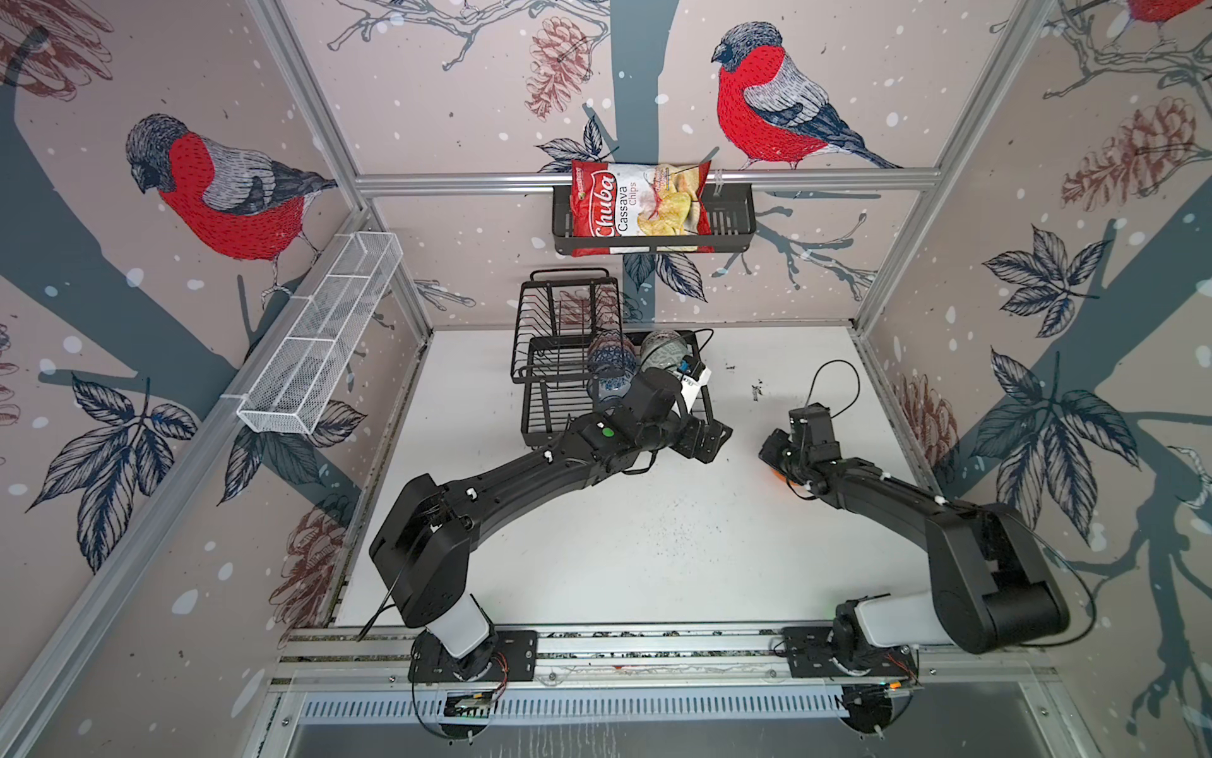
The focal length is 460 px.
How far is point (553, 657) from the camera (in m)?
0.752
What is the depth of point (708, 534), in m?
0.880
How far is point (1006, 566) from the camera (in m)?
0.479
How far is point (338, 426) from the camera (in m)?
0.924
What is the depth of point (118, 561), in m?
0.497
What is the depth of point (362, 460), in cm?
100.2
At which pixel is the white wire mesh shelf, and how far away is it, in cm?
(298, 379), 73.0 cm
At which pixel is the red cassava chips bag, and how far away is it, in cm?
(609, 199), 90.7 cm
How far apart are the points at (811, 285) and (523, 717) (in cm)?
112.0
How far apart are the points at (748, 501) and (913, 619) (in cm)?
39.7
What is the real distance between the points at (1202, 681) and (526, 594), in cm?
90.2
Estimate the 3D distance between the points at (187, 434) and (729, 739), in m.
0.867
